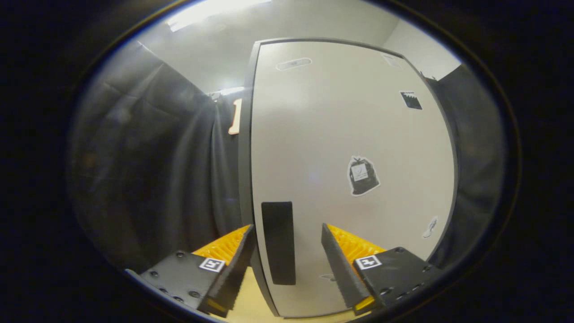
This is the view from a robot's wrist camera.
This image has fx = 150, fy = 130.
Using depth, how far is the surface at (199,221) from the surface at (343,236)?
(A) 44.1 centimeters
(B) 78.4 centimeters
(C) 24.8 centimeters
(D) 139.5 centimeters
B
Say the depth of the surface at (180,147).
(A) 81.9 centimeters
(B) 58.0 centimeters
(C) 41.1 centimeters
B
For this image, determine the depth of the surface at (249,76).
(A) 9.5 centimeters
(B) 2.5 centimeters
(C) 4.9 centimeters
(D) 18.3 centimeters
D
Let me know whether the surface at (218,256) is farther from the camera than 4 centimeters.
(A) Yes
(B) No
A
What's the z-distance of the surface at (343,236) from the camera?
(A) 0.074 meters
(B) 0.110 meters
B
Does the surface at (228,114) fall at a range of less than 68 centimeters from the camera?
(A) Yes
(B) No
B
